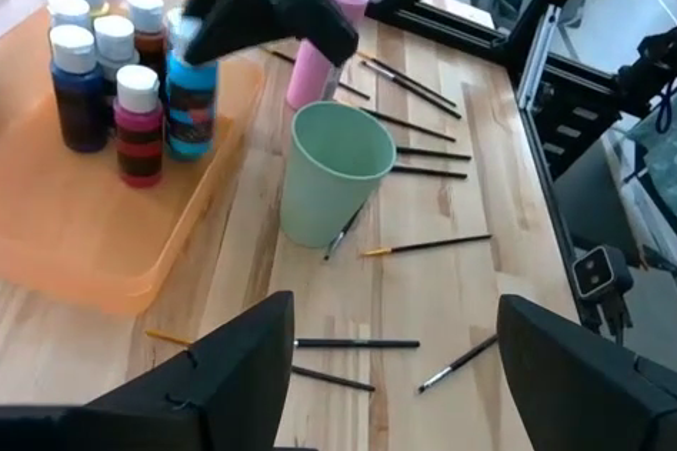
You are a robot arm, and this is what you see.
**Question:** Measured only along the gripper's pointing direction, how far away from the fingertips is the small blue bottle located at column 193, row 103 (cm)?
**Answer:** 27.8 centimeters

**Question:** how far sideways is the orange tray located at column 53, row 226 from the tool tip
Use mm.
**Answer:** left 237 millimeters

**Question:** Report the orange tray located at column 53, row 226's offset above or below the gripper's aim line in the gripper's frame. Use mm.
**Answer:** down 50 millimeters

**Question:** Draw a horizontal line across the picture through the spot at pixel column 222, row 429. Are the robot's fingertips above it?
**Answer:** yes

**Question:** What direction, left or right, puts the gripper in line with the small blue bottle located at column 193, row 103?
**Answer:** left

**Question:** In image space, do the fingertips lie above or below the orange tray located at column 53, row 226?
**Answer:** below

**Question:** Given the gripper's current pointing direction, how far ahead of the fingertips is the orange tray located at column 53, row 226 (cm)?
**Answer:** 23.0 centimeters

